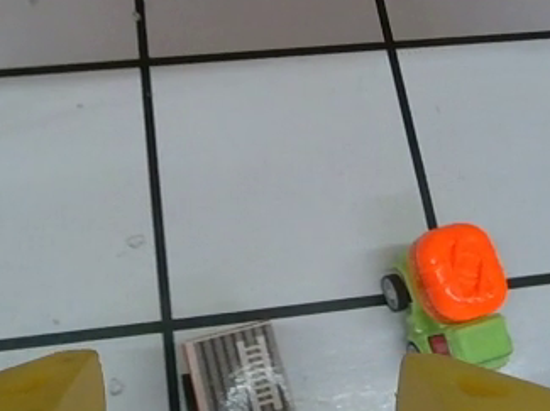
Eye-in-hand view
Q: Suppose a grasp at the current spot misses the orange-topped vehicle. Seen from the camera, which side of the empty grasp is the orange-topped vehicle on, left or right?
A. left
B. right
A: B
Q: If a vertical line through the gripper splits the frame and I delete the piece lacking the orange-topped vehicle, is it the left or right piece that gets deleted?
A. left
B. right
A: A
